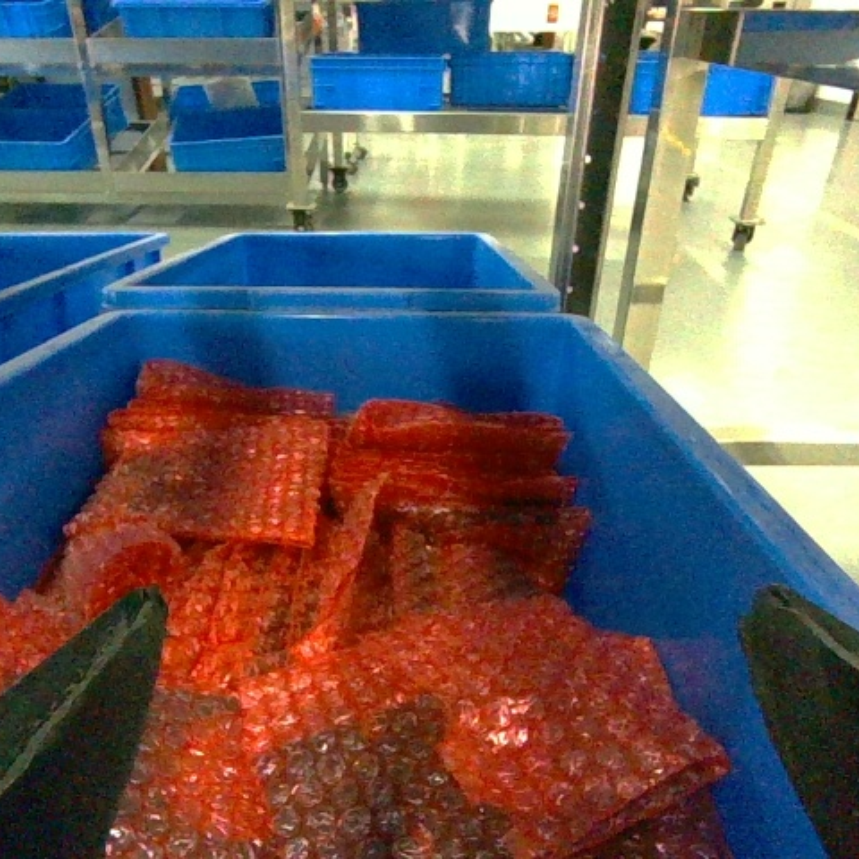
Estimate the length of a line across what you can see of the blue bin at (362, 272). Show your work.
Real span ≈ 35.3 cm
Edge pixels: (138, 272), (535, 272)
Apparent span = 535 - 138 = 397 px
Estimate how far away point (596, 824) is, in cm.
20.9
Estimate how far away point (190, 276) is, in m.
0.72
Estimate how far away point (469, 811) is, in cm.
21.6
